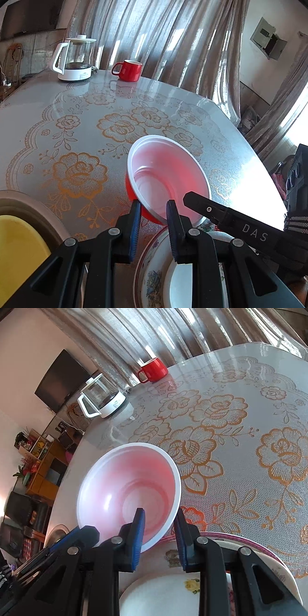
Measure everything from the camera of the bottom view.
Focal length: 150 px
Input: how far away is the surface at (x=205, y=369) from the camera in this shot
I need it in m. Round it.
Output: 0.37 m
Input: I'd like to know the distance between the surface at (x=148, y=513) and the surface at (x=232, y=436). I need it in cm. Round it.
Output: 16 cm
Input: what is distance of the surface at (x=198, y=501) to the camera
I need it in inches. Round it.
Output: 6 in
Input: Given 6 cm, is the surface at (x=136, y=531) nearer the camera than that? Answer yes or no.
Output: no
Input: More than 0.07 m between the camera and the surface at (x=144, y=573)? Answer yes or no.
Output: yes
